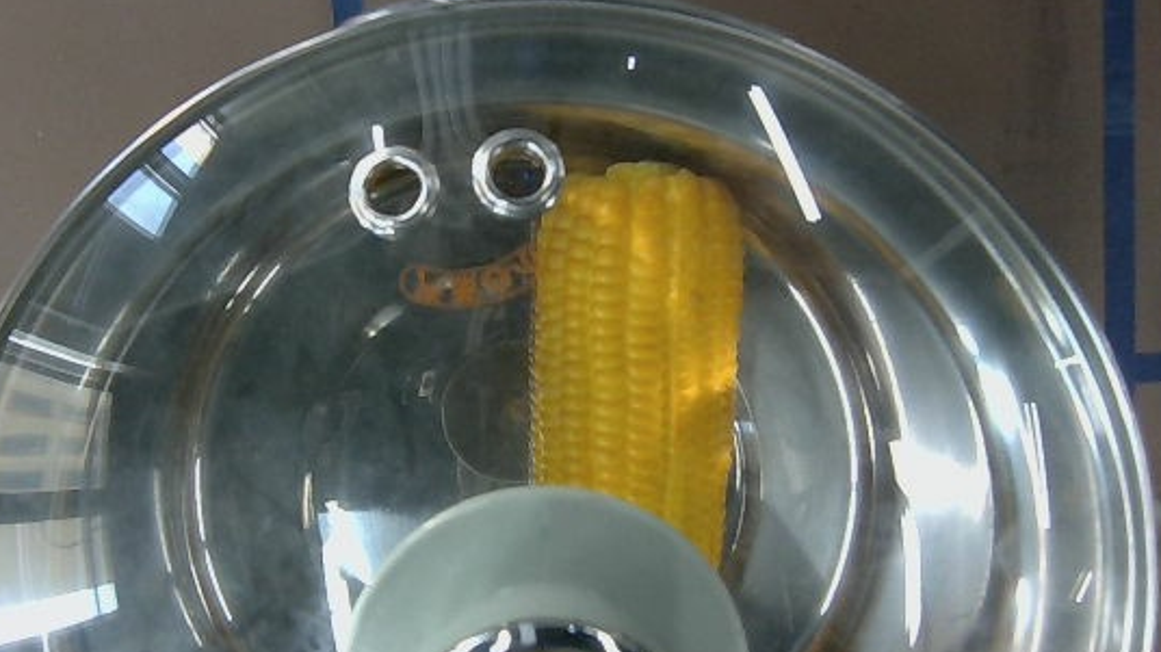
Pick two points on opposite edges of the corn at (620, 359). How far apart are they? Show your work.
True size ≈ 4.9 cm
Opposite edges: (531, 353), (735, 367)
Size in the image = sqrt((735 - 531)^2 + (367 - 353)^2) = 204 px
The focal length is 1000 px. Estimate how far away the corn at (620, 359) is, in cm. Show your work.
Depth = focal length * true size / size in the image = 1000 * 4.9 / 204 = 24.0 cm
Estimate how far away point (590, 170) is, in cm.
22.5
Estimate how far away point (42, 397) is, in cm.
20.3
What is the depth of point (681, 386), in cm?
23.2
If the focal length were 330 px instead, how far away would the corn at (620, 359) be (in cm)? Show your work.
Depth = focal length * true size / size in the image = 330 * 4.9 / 204 = 7.9 cm
